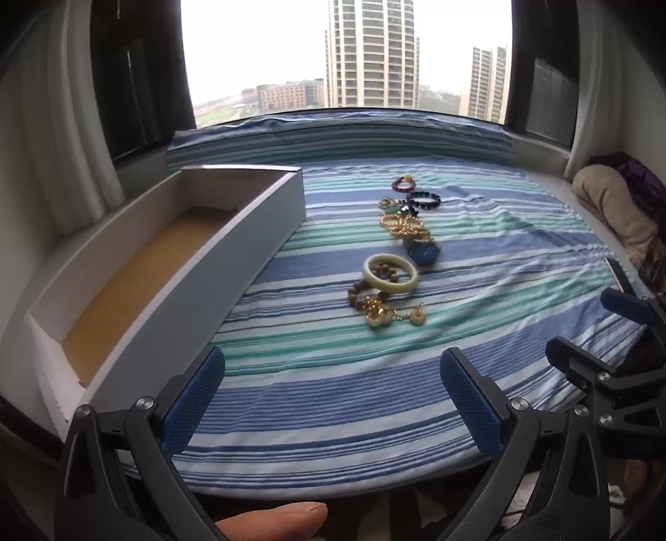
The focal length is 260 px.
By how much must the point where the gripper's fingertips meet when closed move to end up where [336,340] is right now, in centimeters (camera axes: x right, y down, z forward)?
(0.7, 3.9, 15.6)

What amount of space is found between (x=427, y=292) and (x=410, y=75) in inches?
32.94

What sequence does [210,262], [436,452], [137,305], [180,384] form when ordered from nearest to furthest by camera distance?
1. [180,384]
2. [436,452]
3. [210,262]
4. [137,305]

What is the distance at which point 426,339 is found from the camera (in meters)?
0.279

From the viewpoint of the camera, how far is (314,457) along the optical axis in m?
0.193

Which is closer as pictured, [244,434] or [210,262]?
[244,434]

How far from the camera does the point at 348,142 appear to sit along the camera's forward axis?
68.1 centimetres

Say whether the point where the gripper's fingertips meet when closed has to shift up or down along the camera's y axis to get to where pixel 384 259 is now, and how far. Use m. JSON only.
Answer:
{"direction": "up", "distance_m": 0.058}

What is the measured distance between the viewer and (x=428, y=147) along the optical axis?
0.704 metres

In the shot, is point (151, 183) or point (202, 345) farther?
point (151, 183)

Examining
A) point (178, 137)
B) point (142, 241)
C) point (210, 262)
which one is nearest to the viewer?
point (210, 262)

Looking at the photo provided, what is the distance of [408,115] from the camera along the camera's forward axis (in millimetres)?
676

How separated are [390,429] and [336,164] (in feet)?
2.113

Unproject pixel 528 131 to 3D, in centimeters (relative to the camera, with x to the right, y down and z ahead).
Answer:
(92.3, -67.2, 79.0)

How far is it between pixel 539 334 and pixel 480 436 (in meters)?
0.310

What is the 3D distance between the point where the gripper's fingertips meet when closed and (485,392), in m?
0.081

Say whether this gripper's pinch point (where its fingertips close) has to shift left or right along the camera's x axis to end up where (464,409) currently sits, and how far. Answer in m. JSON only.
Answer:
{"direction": "right", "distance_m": 0.052}

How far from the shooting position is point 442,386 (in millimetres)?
237

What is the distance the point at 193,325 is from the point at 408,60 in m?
1.003

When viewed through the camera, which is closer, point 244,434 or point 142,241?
point 244,434

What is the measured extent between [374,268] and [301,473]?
27.2 cm

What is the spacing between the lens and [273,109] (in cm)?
73.4

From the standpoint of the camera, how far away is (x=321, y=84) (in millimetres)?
697

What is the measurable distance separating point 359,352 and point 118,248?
47.6 cm

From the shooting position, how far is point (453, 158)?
2.342 feet

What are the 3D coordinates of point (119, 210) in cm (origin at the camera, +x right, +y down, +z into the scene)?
(-68.9, -21.2, 61.1)

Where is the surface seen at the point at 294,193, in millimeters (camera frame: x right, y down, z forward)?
(-60, -134, 403)
